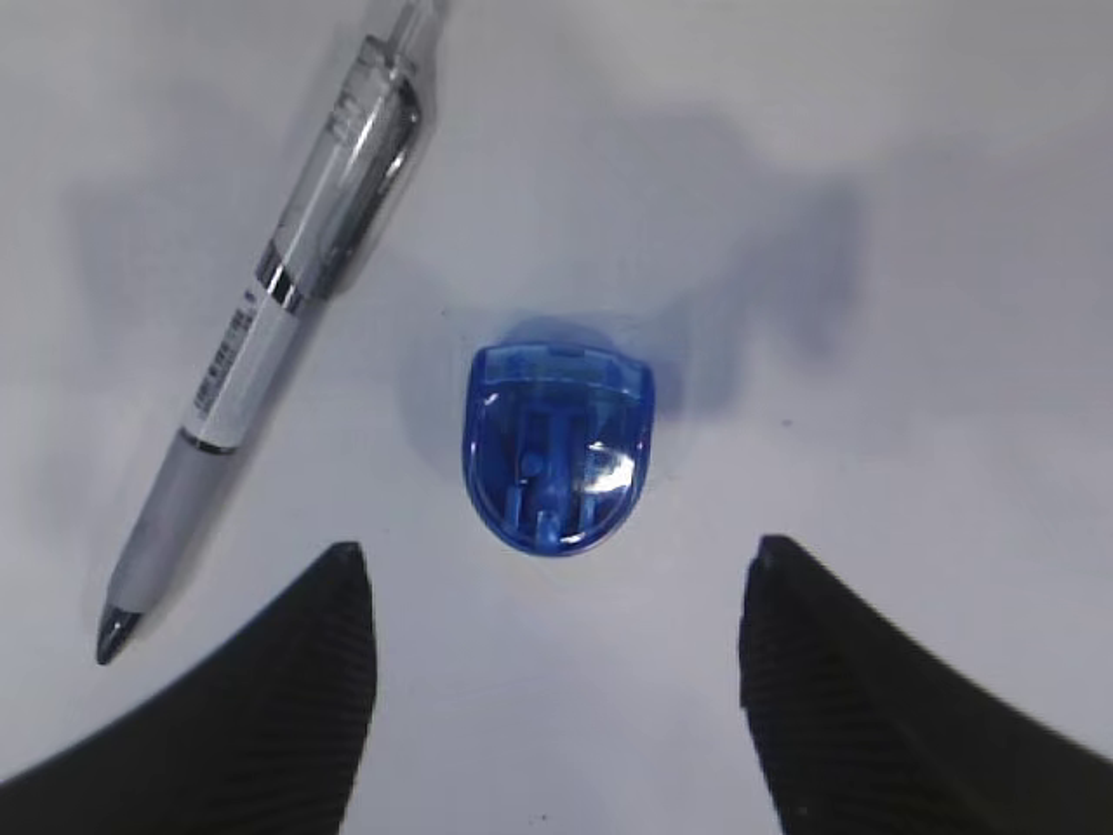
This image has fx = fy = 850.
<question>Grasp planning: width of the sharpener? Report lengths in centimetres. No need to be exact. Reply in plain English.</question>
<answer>The sharpener is approximately 4 cm in width.</answer>
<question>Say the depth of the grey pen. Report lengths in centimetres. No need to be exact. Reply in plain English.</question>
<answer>The picture puts the grey pen at a depth of 17 cm.</answer>
